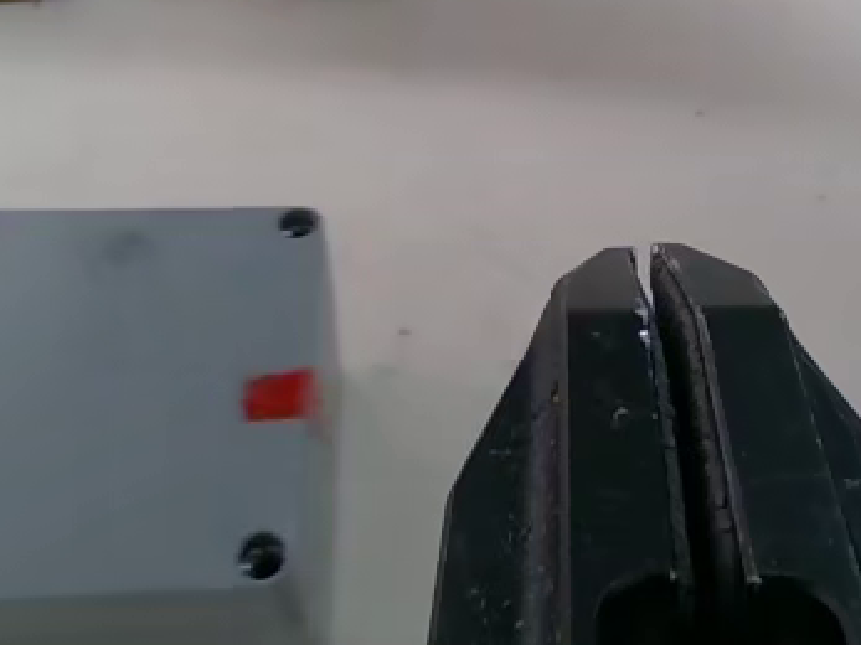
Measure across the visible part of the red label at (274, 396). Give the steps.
Actual size ~ 1.2 cm
Opposite edges: (243, 399), (317, 393)
Size in pixels = sqrt((317 - 243)**2 + (399 - 393)**2) = 74 px
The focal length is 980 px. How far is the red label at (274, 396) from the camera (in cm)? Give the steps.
Distance from the camera = focal length * actual size / size in pixels = 980 * 1.2 / 74 = 15.9 cm
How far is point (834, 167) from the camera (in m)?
0.29
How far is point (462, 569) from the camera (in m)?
0.06
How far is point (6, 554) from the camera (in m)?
0.14
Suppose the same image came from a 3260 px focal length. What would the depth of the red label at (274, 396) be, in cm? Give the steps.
Distance from the camera = focal length * actual size / size in pixels = 3260 * 1.2 / 74 = 52.9 cm
